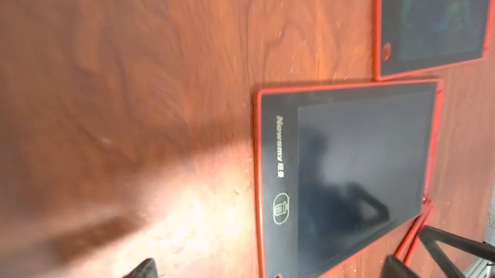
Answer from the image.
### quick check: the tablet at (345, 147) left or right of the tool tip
I'd say right.

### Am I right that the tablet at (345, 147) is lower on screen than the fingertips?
No.

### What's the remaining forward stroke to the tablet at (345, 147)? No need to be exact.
The tablet at (345, 147) is 9 cm ahead.

